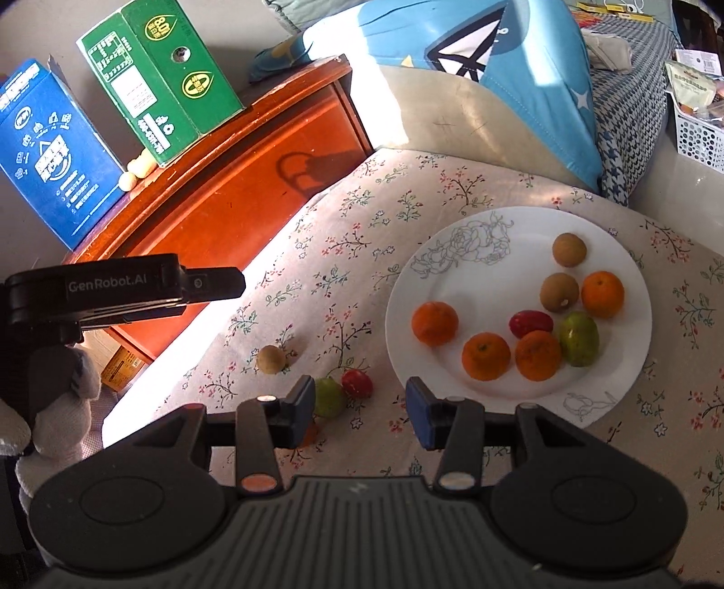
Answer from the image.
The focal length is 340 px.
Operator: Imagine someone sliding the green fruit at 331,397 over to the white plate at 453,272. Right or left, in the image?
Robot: right
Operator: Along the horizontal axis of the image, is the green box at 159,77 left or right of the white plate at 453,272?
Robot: left
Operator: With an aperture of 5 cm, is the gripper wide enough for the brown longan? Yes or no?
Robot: yes
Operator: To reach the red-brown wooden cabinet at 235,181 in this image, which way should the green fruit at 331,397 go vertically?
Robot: up
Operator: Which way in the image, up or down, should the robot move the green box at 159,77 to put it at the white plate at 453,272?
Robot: down
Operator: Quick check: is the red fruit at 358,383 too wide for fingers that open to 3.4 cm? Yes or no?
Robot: no
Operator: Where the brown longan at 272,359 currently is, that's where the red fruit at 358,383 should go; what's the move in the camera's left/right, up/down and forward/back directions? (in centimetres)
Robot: left by 7.3 / up by 1.0 / forward by 4.1
